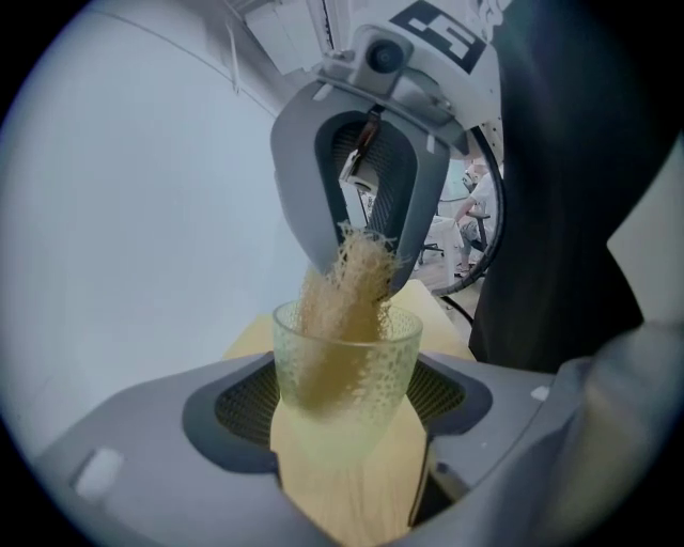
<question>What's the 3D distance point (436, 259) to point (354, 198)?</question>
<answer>about 1.798 m</answer>
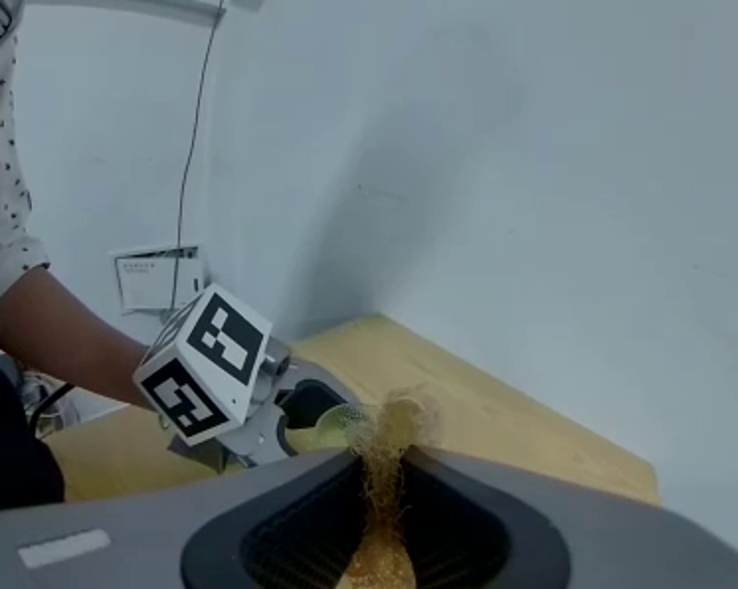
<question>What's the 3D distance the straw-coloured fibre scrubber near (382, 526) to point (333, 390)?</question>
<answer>about 0.185 m</answer>
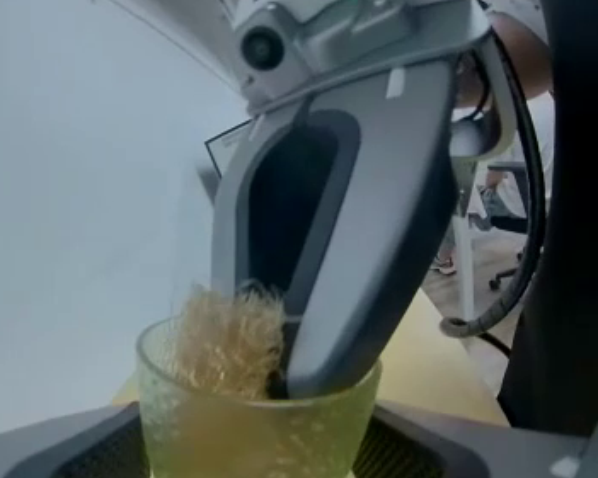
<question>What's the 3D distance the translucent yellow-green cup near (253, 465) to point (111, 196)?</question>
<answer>about 0.776 m</answer>
